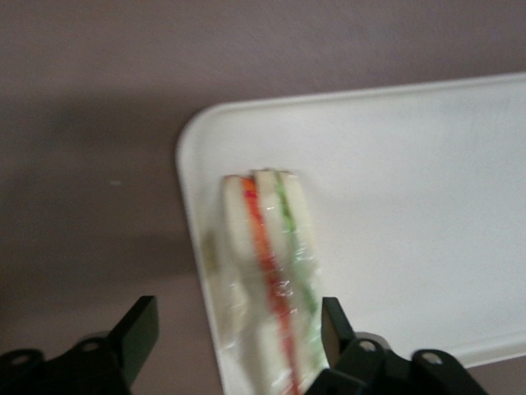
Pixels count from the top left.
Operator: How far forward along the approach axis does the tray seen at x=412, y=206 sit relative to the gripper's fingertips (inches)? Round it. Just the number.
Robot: 3
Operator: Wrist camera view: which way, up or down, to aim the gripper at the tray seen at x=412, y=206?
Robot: up
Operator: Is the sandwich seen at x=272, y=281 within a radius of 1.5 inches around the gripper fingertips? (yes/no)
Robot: yes
